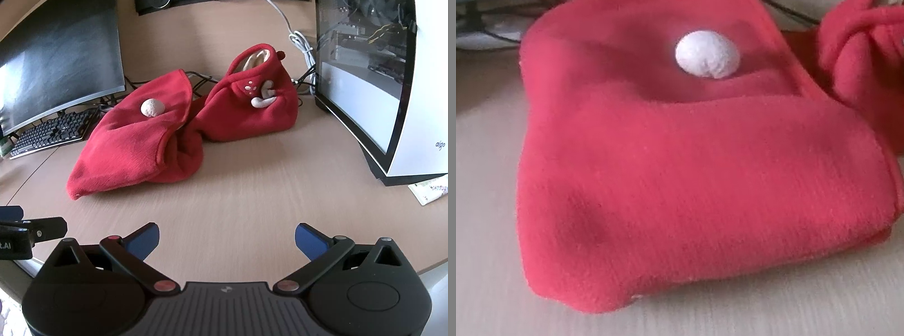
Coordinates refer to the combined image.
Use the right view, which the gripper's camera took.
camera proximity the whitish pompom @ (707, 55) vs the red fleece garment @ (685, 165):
red fleece garment
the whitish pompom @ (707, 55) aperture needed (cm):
4.9
